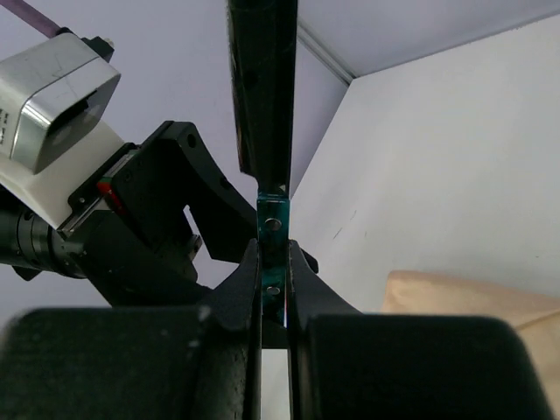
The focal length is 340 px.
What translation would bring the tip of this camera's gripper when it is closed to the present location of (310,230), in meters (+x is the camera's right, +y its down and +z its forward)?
(0.058, 0.022, 0.510)

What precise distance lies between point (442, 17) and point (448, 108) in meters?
0.170

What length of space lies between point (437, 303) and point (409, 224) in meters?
0.141

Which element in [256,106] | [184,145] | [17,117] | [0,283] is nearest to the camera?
[256,106]

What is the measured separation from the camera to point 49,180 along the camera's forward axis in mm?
148

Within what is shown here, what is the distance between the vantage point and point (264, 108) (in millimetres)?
93

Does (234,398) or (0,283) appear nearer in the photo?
(234,398)

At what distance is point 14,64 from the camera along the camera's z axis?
11.6 centimetres

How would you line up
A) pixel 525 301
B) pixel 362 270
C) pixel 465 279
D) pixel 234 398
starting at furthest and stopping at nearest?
pixel 362 270
pixel 465 279
pixel 525 301
pixel 234 398

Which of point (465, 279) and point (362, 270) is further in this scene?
point (362, 270)

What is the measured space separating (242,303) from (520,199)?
15.91 inches

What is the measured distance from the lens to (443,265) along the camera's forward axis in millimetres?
411

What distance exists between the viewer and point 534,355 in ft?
0.101

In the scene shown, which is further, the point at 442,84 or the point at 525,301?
the point at 442,84

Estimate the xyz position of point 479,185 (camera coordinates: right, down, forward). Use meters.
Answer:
(0.247, -0.029, 0.424)

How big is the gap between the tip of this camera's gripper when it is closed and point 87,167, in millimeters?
99

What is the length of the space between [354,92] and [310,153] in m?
0.172

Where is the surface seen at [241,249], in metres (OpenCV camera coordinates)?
(-0.027, 0.027, 0.226)

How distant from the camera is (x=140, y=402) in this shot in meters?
0.029

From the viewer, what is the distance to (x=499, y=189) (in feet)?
1.319

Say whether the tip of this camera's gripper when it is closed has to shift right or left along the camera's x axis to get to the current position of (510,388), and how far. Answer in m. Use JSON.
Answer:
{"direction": "right", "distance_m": 0.023}

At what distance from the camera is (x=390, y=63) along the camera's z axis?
73.2 centimetres

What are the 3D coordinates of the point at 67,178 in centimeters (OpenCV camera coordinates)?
(-9.8, -1.4, 15.5)

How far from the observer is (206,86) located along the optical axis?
68.5 cm

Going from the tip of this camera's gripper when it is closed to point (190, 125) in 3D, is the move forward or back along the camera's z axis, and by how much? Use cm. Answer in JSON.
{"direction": "forward", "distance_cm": 4.6}

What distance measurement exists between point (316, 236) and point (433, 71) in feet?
1.185

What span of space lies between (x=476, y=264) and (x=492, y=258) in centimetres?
1.8
